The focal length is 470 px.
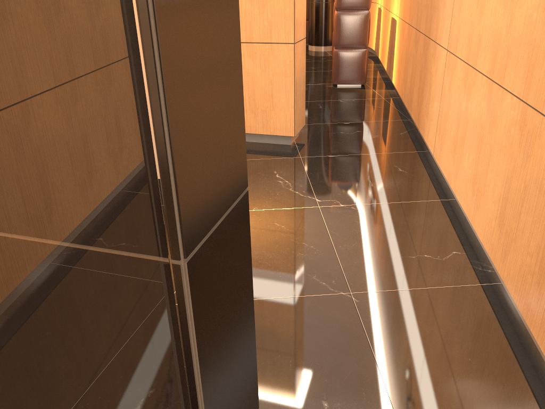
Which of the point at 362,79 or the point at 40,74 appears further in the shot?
the point at 362,79

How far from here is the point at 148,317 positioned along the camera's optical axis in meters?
0.87

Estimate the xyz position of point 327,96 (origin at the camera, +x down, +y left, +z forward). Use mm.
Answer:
(-1422, -727, 6228)

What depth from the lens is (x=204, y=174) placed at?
3.42ft

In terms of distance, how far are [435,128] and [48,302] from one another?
3.70 meters

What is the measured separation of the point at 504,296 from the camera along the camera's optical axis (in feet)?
7.73

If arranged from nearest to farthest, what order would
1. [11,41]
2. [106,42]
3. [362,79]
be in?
[11,41]
[106,42]
[362,79]

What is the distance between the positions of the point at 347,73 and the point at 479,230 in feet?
14.5

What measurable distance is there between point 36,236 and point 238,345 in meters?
0.97

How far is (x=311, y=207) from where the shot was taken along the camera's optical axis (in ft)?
10.8

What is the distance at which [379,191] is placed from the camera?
11.5ft

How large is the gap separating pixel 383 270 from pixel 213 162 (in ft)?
5.71

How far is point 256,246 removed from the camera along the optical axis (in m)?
2.85

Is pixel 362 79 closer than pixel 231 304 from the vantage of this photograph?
No

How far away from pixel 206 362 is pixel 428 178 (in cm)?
297

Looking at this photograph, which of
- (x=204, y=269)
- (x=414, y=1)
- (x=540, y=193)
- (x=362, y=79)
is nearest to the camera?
(x=204, y=269)

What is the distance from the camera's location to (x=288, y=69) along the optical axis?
4151mm

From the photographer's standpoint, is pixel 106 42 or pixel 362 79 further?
pixel 362 79

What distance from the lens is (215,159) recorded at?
1.09 meters

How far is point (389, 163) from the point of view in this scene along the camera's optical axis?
4.03 m

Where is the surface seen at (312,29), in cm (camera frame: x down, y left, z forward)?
(-360, -82, 971)

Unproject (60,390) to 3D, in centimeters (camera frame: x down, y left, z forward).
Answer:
(23, 26, 58)

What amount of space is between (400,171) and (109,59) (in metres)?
3.42
